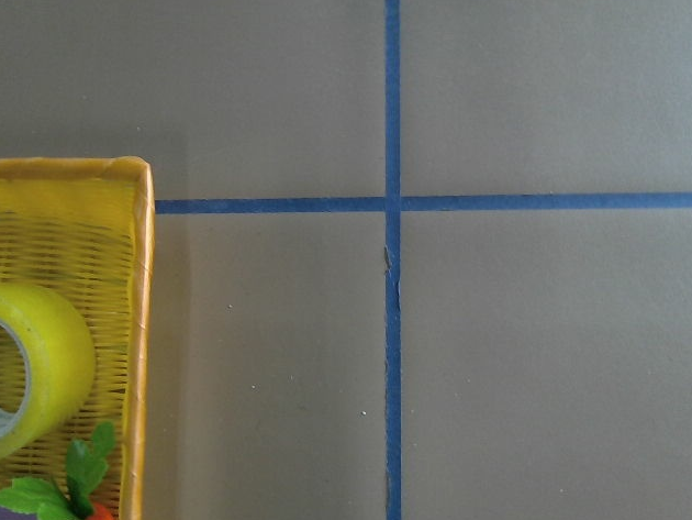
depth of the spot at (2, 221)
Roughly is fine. Around 36 cm.
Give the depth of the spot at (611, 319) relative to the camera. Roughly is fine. Somewhere near 34 cm.
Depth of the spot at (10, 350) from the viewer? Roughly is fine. The camera is 36 cm from the spot at (10, 350).
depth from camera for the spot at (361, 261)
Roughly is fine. The depth is 35 cm.
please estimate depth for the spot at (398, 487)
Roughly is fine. It's about 34 cm away.
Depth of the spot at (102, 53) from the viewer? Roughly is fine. 37 cm from the camera.
